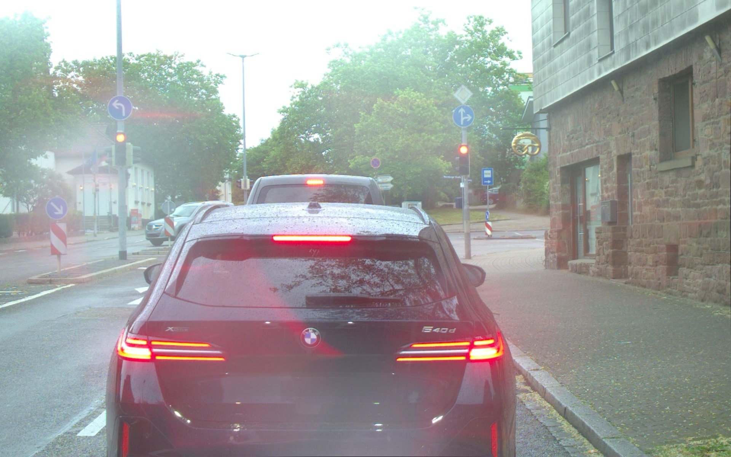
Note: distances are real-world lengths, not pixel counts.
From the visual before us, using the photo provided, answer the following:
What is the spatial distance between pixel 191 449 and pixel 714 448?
3546mm

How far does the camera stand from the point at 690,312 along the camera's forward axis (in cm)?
1591

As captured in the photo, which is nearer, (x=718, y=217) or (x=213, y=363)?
(x=213, y=363)

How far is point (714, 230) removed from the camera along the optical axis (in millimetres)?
16681

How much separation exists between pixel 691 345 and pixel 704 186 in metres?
5.31

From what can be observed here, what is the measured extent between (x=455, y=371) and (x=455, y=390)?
0.25 feet

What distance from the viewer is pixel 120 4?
31.7 meters

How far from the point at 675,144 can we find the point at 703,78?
1.25 m

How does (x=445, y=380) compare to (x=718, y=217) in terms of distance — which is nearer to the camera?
(x=445, y=380)

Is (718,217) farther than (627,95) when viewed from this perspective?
No

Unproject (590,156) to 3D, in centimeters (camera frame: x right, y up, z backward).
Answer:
(422, 124, -2424)

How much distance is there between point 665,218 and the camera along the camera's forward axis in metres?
19.4

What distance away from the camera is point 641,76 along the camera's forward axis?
20.6 meters

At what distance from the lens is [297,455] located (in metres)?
5.28

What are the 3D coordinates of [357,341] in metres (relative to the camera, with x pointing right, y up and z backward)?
(-0.02, -0.48, -5.33)

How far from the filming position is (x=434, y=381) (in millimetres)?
5353

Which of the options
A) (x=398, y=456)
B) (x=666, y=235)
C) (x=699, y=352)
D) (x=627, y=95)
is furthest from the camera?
(x=627, y=95)

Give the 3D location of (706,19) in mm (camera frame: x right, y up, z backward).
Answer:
(4319, 2557, -16405)

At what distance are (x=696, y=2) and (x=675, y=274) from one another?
3.94 meters

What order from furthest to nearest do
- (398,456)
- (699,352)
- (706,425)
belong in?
(699,352), (706,425), (398,456)

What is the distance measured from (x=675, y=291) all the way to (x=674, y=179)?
1.61 meters

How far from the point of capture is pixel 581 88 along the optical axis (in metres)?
23.7

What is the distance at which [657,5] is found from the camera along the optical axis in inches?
735
